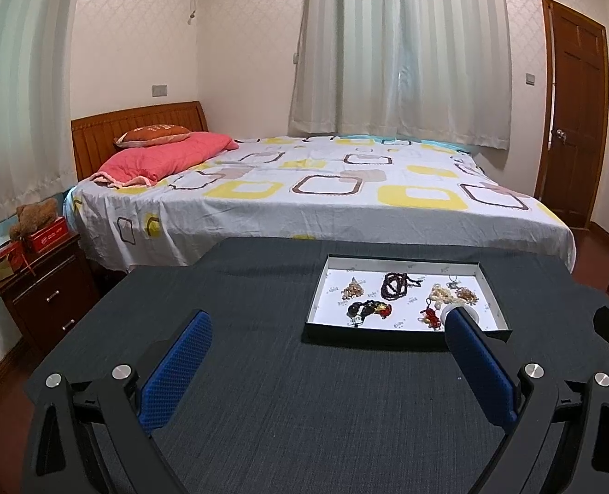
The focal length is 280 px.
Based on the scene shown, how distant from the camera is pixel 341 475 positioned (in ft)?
0.760

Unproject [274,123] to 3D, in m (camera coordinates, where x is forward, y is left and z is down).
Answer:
(2.084, 0.248, -0.964)

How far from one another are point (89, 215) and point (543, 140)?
9.849 feet

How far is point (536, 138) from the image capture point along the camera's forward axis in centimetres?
156.4

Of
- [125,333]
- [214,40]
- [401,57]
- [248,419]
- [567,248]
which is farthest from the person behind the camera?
[214,40]

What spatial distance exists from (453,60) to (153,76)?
84.07 inches

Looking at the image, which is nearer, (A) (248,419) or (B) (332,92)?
(A) (248,419)

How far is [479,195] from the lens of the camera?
78.5 centimetres

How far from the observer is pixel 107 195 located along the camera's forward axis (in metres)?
0.966

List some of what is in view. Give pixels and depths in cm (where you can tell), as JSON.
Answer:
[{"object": "dark cloth table", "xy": [282, 418], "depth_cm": 30.6}, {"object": "black tray", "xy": [312, 303], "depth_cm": 46.1}, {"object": "nightstand", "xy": [48, 284]}]

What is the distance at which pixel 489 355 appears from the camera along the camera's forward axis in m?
0.071

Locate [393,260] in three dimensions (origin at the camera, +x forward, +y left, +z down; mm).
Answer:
(559, -181, 28)

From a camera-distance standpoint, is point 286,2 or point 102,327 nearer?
point 102,327

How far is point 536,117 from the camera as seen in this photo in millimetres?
1485

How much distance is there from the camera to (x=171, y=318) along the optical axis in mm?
472

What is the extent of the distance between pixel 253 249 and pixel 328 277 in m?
0.241

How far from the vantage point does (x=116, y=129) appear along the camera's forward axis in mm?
1320

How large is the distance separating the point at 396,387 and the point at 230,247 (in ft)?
1.795
